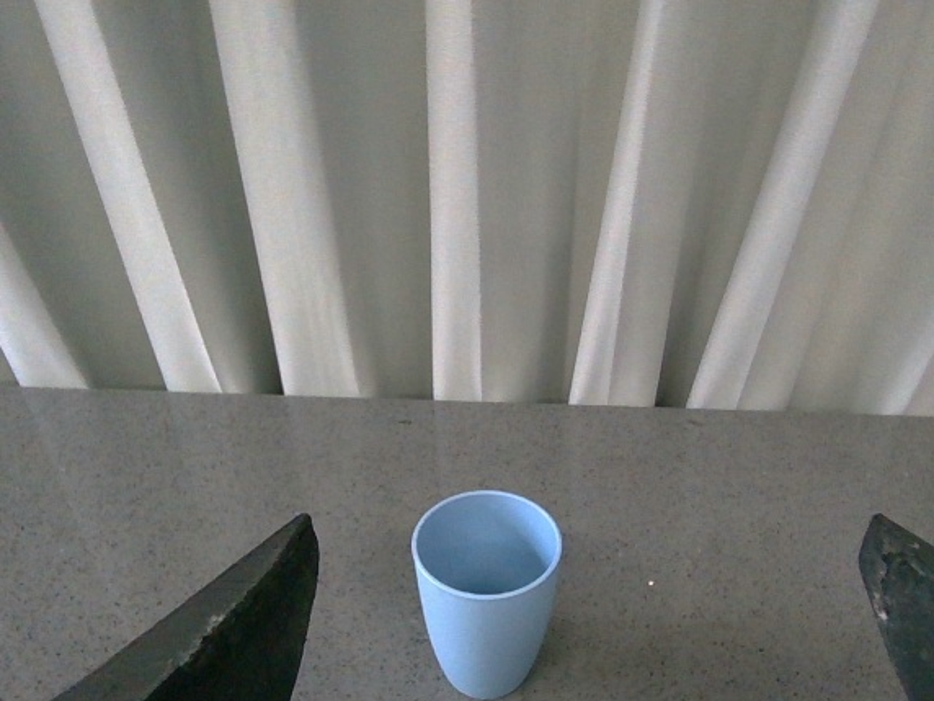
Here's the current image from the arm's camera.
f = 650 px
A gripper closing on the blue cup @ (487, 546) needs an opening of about 6.8 cm.
